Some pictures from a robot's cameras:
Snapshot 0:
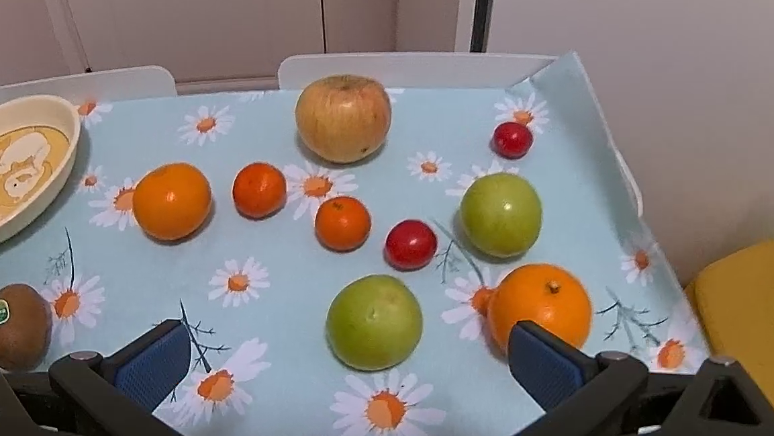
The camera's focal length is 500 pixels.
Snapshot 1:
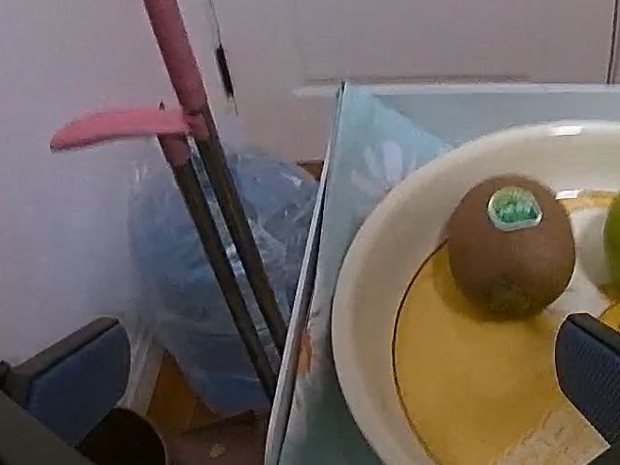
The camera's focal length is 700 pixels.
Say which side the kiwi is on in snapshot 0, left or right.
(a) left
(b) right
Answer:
a
